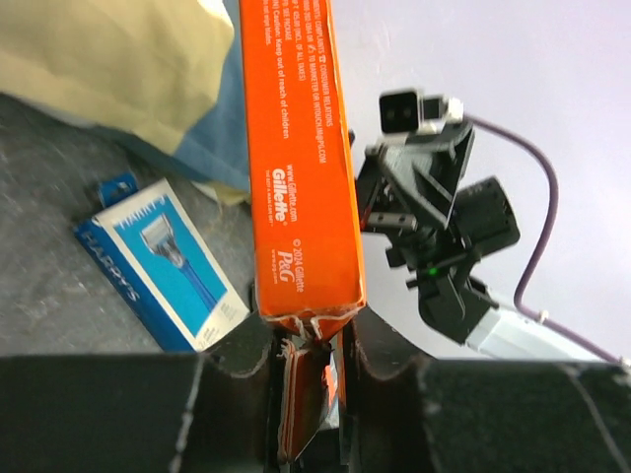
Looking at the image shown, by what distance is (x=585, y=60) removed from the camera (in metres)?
0.629

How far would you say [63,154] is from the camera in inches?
14.35

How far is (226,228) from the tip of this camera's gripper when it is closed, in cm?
45.5

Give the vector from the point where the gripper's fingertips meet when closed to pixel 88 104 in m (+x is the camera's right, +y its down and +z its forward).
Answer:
(-0.166, -0.114, 0.126)

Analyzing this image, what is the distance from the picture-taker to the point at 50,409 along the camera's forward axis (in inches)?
1.24

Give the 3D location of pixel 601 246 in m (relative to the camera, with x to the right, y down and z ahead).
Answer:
(0.487, 0.016, 0.663)

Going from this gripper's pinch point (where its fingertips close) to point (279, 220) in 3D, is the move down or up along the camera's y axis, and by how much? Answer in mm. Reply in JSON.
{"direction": "up", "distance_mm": 23}

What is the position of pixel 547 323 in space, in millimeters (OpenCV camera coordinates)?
(243, 92, 411)

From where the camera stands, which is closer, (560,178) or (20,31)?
(20,31)

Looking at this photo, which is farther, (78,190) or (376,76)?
(376,76)

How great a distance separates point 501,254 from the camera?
2.318 ft

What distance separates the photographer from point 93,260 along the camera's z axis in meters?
0.350

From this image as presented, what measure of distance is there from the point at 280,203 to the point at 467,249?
343 millimetres

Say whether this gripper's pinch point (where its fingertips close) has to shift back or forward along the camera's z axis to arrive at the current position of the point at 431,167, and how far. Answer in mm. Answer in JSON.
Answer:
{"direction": "forward", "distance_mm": 147}

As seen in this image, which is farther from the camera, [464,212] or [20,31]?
[464,212]

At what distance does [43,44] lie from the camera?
0.226 meters

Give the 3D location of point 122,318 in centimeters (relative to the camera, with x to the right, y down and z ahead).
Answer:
(-18.4, 7.5, 35.5)

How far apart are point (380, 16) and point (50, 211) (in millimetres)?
632

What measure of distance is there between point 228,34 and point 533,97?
538 mm

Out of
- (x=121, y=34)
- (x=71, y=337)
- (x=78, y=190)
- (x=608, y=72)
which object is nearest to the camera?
(x=121, y=34)

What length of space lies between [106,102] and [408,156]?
0.229m

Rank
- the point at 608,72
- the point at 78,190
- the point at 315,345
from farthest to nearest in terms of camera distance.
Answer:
the point at 608,72, the point at 78,190, the point at 315,345

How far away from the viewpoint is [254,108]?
0.093 metres

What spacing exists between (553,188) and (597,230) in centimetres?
10.6

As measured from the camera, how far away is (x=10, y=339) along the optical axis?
26.6cm

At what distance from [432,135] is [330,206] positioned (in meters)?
0.278

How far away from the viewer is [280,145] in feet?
0.295
